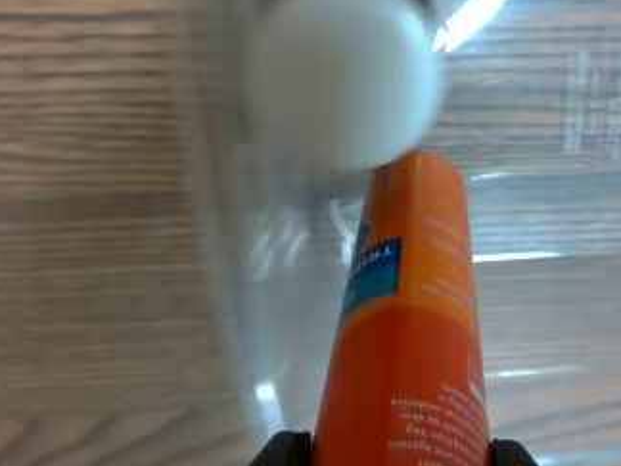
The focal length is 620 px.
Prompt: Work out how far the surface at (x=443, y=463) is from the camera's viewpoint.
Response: Approx. 76 millimeters.

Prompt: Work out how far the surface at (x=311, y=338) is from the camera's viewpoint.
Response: Approx. 242 millimeters.

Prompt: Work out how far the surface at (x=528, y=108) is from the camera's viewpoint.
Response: Approx. 206 millimeters.

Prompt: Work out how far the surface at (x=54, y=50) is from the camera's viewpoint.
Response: Approx. 209 millimeters.

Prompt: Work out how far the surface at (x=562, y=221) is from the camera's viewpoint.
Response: Approx. 220 millimeters.

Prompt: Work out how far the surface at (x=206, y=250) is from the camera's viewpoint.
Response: Approx. 231 millimeters.

